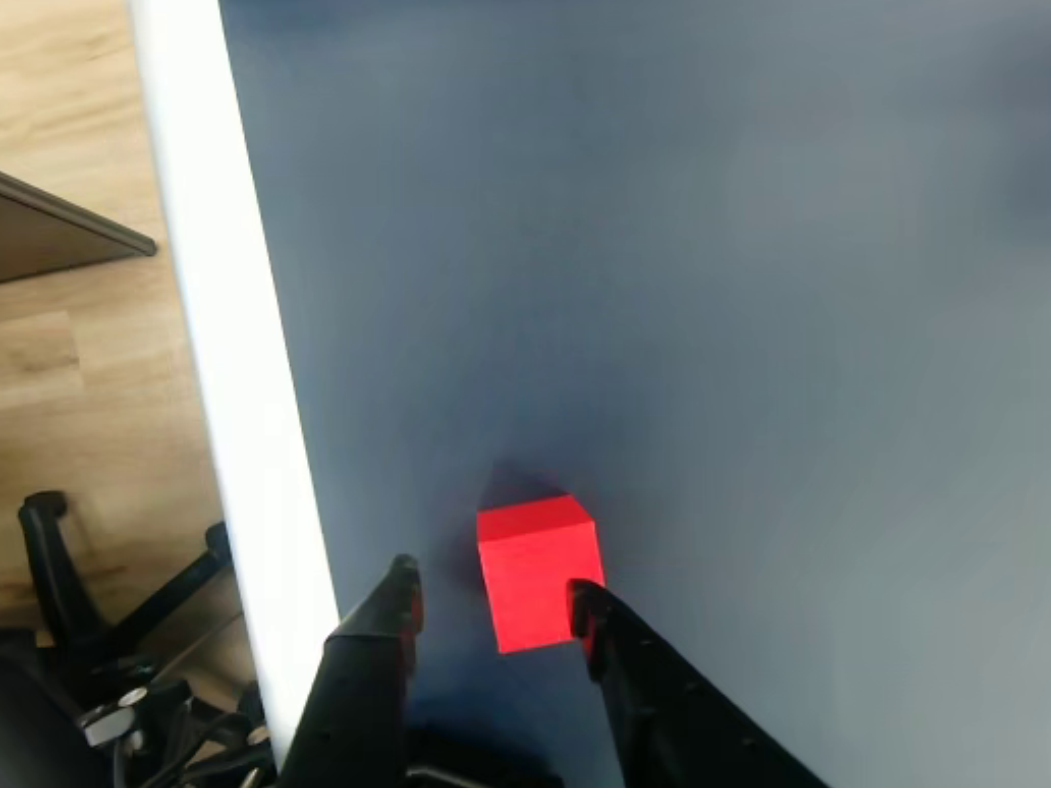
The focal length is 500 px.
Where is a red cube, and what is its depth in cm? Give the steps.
Location: (536, 546)
Edge pixels: (485, 584), (599, 562)
Size in pixels = sqrt((599 - 485)^2 + (584 - 562)^2) = 116 px
True size ≈ 3.5 cm
Depth = focal length * true size / size in pixels = 500 * 3.5 / 116 = 15.1 cm
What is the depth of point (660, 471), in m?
0.20
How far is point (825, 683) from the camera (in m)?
0.20
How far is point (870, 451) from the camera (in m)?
0.19
